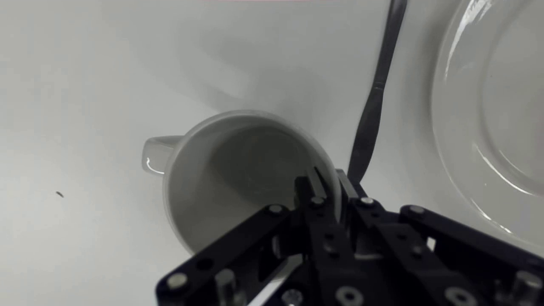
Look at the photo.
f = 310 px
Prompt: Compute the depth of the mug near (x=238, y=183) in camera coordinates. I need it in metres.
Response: 0.247 metres.

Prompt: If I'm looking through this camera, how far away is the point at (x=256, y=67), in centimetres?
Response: 24.9 centimetres.

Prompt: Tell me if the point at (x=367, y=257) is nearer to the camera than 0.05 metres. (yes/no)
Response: No.

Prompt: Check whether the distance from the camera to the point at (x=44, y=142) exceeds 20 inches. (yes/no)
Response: No.

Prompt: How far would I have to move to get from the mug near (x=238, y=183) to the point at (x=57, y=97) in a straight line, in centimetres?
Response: 17.2 centimetres.

